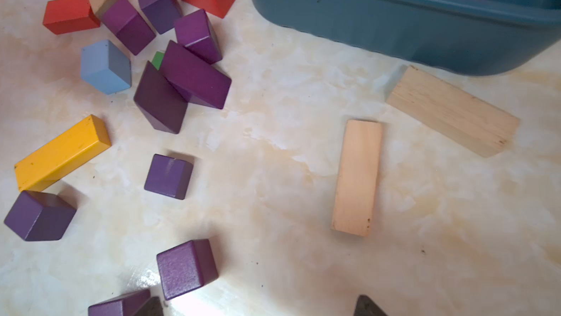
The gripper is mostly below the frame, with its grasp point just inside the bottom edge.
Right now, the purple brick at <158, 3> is 24.8 centimetres from the gripper tips.
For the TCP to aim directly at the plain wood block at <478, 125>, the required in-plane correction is 14.6 centimetres right and 4.4 centimetres up.
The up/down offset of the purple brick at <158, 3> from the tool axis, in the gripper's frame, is 12.0 centimetres up.
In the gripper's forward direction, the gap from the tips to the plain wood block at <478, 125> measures 9.3 centimetres.
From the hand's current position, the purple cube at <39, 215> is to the left.
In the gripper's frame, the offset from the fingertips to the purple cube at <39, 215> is 17.7 centimetres left, 2.7 centimetres down and 9.5 centimetres forward.
